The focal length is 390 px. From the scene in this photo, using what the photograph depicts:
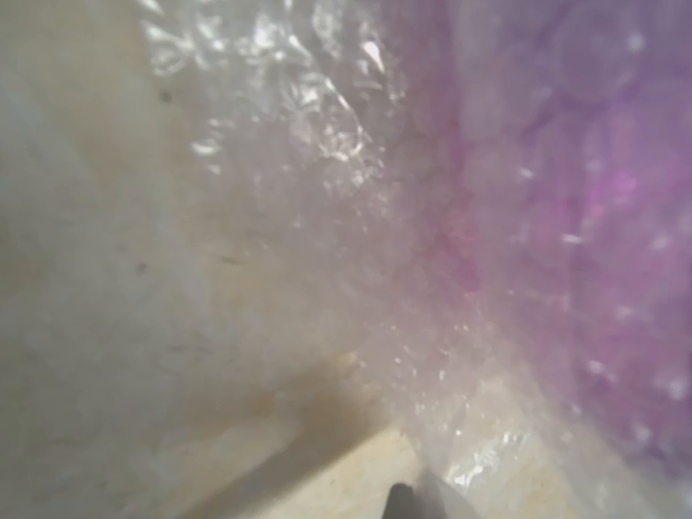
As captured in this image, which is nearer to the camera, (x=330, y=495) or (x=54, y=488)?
(x=54, y=488)

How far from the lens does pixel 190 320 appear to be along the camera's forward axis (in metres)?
0.082

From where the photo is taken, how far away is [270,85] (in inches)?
2.87

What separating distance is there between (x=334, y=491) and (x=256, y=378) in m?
0.040

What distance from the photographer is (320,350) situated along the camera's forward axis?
0.313ft

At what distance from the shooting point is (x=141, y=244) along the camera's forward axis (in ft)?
0.249

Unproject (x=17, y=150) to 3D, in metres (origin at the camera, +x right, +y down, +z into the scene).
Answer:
(-0.050, -0.016, 0.068)

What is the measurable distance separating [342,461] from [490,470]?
0.066 m

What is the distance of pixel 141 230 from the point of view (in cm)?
7.5

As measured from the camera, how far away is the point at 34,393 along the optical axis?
0.076 metres

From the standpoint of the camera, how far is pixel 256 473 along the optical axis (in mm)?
95

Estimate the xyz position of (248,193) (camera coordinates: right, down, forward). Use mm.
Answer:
(-18, -12, 80)

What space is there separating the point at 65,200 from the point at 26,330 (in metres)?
0.022

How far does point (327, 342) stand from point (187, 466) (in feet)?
0.125

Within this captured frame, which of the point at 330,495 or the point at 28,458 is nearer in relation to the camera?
the point at 28,458

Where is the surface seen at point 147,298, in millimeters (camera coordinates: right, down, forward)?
(-37, 7, 79)

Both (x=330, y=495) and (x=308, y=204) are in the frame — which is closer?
(x=308, y=204)

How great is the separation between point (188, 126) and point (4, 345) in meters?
0.046

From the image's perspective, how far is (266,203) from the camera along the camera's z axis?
82 millimetres

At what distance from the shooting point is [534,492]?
147 millimetres
